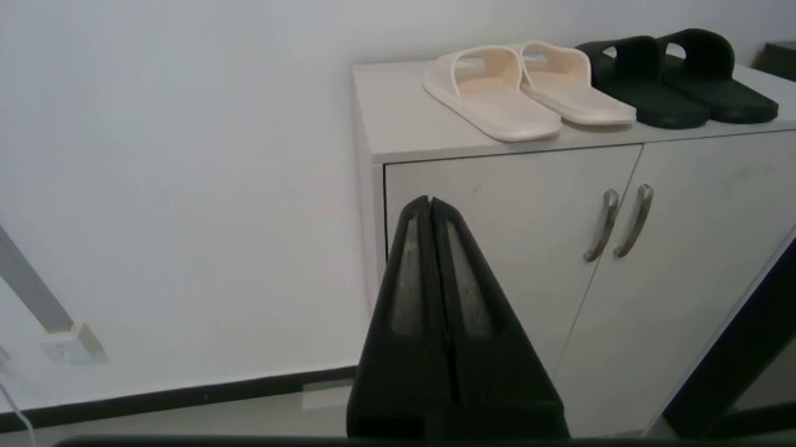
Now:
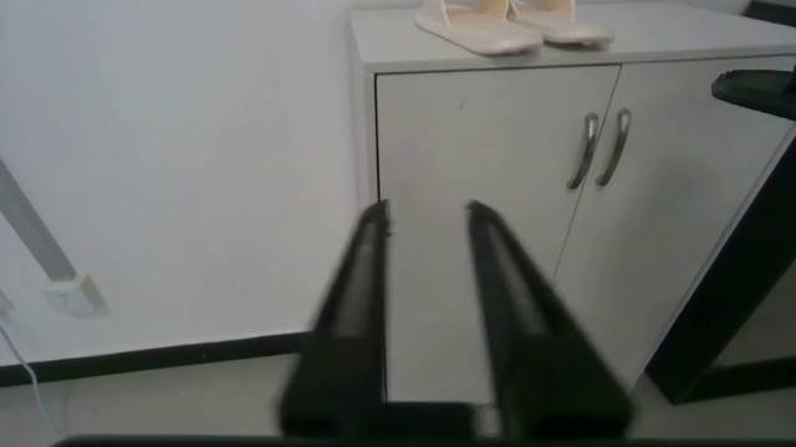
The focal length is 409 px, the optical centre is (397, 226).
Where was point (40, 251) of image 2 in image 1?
[36, 304]
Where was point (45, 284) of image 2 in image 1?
[41, 337]
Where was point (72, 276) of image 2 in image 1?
[69, 326]
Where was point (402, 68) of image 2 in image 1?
[413, 159]
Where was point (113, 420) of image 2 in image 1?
out of view
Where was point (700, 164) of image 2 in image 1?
[723, 231]
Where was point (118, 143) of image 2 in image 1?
[115, 198]
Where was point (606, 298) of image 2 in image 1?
[621, 356]
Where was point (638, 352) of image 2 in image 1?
[653, 401]
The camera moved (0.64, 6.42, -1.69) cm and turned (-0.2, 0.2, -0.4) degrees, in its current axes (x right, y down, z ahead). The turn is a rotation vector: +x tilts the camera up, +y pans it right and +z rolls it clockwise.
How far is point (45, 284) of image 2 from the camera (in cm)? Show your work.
Same point in image 1: (41, 337)
Lens distortion: small
Corrected for the turn = (41, 337) rotated by (0.2, -0.2, 0.4) degrees = (38, 333)
Parallax in y = 333 - 284 = 49 px
Pixels from centre = 333 - 226 = 107 px
Depth = (focal length * move down - pixels from centre * move ahead) / parallax = (409 * 6.42 - 107 * (-1.69)) / 49 = (2625.78 - (-180.83)) / 49 = 2806.61 / 49 = 57.3 cm
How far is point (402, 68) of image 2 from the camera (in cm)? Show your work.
Same point in image 1: (413, 159)
Lens distortion: small
Corrected for the turn = (413, 159) rotated by (0.2, -0.2, 0.4) degrees = (412, 158)
Parallax in y = 158 - 68 = 90 px
Pixels from centre = 158 - 226 = -68 px
Depth = (focal length * move down - pixels from centre * move ahead) / parallax = (409 * 6.42 - (-68) * (-1.69)) / 90 = (2625.78 - 114.92) / 90 = 2510.86 / 90 = 27.9 cm
